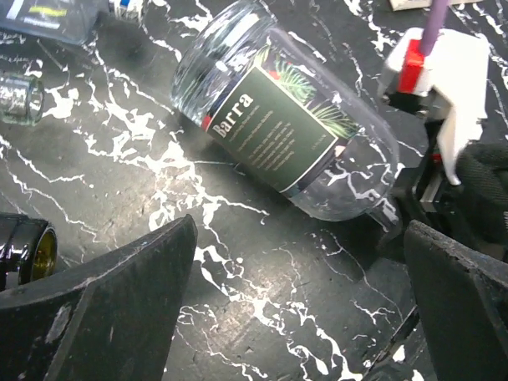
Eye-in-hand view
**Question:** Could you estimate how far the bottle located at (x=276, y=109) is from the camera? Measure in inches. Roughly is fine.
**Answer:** ~9 inches

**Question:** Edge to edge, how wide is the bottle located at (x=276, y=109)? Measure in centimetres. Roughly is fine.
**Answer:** ~8 centimetres

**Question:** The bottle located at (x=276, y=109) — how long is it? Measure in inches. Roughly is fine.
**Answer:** ~6 inches

